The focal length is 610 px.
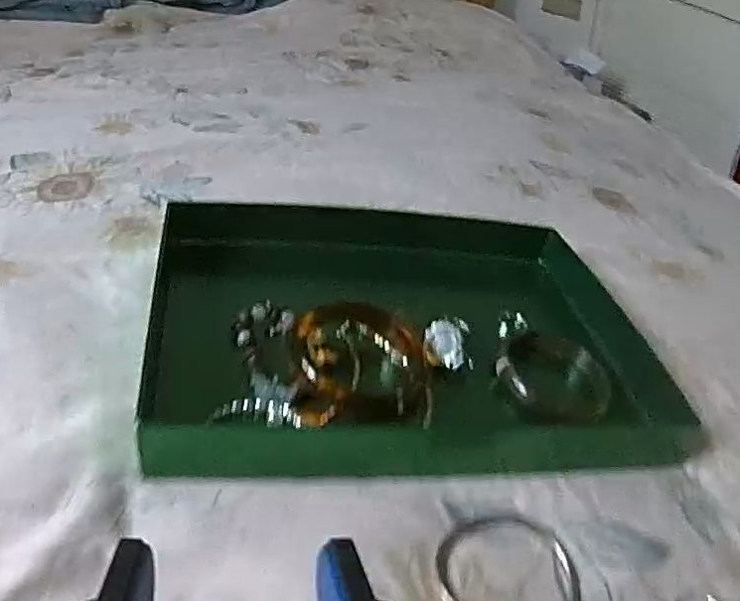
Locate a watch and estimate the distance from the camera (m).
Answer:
(446, 342), 0.349 m

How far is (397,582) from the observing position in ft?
0.743

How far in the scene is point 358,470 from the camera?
0.871ft

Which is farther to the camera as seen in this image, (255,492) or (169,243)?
(169,243)

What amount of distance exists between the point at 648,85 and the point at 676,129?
198 millimetres

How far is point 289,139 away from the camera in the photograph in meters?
0.642

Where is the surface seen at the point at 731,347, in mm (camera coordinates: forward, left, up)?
(442, -302, -25)

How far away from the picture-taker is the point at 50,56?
3.324 feet

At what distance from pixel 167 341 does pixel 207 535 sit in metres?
0.132

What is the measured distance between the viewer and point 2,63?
98.2cm

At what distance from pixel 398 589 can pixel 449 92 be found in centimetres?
88.9

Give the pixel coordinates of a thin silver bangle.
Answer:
(509,580)

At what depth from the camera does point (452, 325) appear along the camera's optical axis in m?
0.362

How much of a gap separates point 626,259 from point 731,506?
0.895 feet

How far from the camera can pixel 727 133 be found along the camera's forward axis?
1.567 m

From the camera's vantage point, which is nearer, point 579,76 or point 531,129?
point 531,129

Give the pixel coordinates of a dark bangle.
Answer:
(555,376)

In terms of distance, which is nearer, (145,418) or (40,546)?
(40,546)

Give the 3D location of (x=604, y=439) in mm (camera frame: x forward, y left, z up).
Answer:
(289, -121, -65)

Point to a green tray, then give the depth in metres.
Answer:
(404, 461), 0.268 metres

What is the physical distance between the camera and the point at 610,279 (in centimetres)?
48.6

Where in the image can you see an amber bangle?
(360,357)
